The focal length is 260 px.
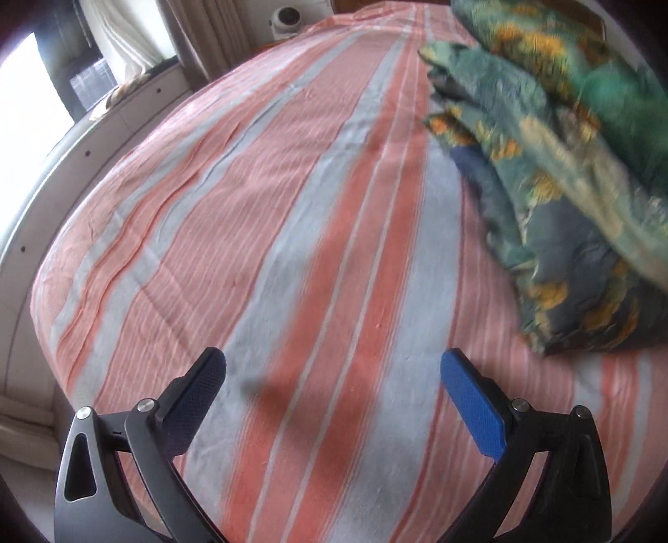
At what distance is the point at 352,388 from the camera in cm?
10.5

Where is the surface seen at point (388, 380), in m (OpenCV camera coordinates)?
(0.025, 0.046, 0.105)

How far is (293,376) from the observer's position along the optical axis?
11.1 cm

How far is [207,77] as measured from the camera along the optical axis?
1123 millimetres

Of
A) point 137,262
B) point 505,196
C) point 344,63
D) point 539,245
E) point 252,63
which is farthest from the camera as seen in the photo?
point 252,63

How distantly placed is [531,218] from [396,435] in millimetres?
116

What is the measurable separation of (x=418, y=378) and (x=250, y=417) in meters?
0.078

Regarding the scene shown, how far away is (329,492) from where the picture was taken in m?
0.083

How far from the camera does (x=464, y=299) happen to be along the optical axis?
0.117 m

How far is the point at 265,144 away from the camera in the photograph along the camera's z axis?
0.675ft

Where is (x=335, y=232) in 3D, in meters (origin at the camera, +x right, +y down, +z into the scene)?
(0.002, -0.026, 0.148)

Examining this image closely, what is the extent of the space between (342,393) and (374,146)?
175 mm

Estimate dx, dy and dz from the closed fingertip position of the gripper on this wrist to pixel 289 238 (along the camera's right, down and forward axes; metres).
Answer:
(-0.025, -0.057, 0.019)

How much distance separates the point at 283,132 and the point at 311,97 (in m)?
0.084

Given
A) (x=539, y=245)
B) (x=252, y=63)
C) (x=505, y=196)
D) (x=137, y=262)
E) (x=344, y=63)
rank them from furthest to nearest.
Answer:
(x=252, y=63)
(x=344, y=63)
(x=137, y=262)
(x=505, y=196)
(x=539, y=245)

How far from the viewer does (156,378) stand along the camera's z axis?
11.2cm

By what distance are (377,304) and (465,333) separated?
0.046 meters

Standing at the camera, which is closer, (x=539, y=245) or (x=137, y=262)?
(x=539, y=245)

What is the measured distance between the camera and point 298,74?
30.6 centimetres

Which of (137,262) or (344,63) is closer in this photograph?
(137,262)

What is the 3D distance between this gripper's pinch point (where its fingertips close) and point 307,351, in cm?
1.8

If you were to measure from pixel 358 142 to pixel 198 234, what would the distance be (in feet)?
0.468

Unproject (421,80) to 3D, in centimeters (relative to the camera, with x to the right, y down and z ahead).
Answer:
(12.1, -26.3, 25.7)

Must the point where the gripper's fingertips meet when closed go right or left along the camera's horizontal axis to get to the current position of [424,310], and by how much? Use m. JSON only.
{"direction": "right", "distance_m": 0.045}

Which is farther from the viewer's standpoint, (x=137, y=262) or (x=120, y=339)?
(x=137, y=262)

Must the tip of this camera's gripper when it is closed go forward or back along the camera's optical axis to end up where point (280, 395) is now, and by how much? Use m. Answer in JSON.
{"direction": "back", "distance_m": 0.024}

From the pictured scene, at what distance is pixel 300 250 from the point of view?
0.145 meters
